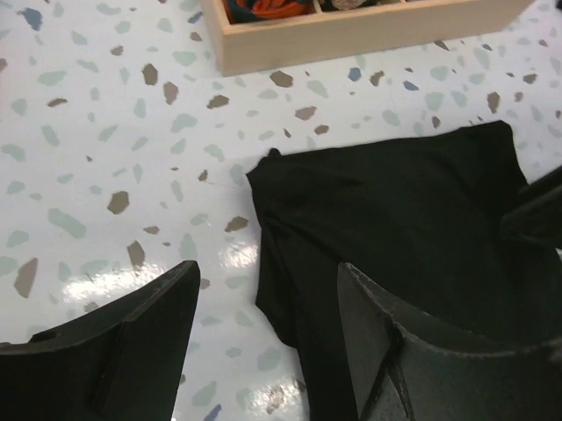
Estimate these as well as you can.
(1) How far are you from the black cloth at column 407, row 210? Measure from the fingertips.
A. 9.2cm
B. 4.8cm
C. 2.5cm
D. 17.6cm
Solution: D.
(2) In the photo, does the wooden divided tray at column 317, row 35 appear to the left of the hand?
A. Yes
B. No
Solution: B.
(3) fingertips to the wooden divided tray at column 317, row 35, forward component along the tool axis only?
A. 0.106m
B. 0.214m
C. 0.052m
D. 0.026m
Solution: B.
